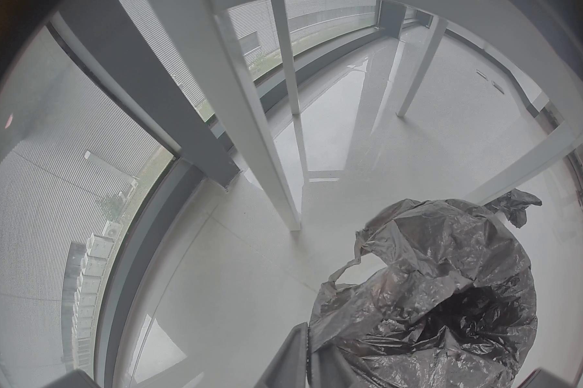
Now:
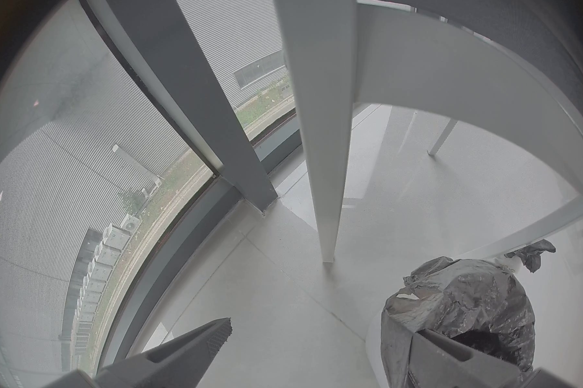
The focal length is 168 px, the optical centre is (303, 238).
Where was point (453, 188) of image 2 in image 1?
[424, 147]
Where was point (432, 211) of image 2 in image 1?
[403, 170]
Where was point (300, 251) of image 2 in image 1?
[266, 222]
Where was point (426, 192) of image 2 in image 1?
[396, 152]
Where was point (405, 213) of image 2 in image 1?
[374, 173]
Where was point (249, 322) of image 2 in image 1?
[222, 302]
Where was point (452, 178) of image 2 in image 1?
[423, 138]
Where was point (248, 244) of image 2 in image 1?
[213, 223]
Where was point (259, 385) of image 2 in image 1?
[241, 368]
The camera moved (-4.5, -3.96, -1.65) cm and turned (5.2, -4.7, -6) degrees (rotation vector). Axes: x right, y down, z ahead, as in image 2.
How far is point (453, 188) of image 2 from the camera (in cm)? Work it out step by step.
In image 1: (424, 147)
Lens distortion: too large to triangulate
Depth by eye ≈ 39.9 cm
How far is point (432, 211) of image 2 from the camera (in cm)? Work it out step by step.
In image 1: (403, 170)
Lens distortion: too large to triangulate
Depth by eye ≈ 38.8 cm
